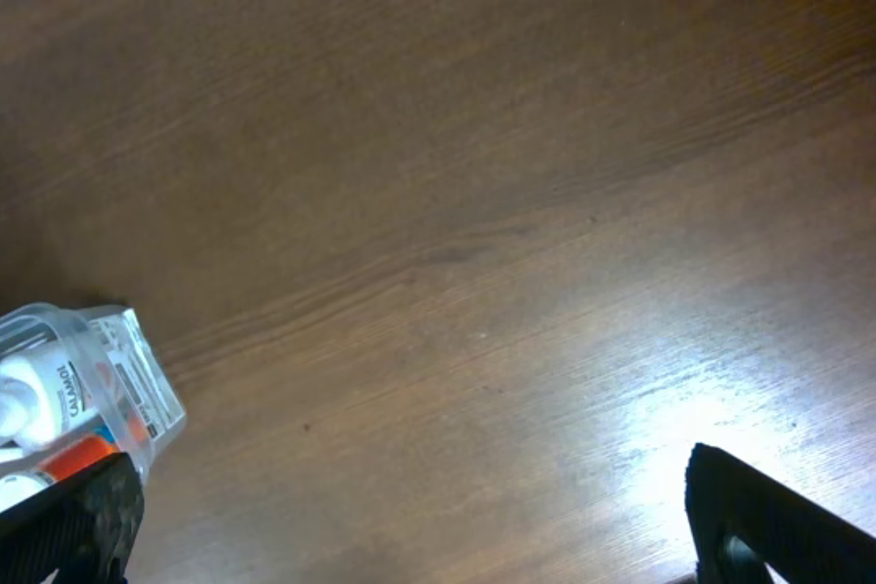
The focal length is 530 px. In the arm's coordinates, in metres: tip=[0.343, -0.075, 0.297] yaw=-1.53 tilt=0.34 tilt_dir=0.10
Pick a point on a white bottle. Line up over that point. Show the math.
White bottle: at (38, 406)
Spot straight below the gripper: (403, 299)
Error right in the picture ~ -0.216 m
Error up in the picture ~ -0.054 m
Picture right, in the arm's axes = (cos(yaw), sin(yaw)) = (cos(-1.53), sin(-1.53)) = (0.041, -0.999)
Picture up, in the arm's axes = (-sin(yaw), cos(yaw)) = (0.999, 0.041)
Move = error right * picture right + error up * picture up = -0.216 * (0.041, -0.999) + (-0.054) * (0.999, 0.041) = (-0.063, 0.214) m
Goal = tip + move = (0.343, -0.075) + (-0.063, 0.214) = (0.280, 0.139) m
Distance to move = sqrt((-0.063)**2 + 0.214**2) = 0.223 m
Lined up before moving (within 0.02 m)? 0.223 >= 0.02, so no
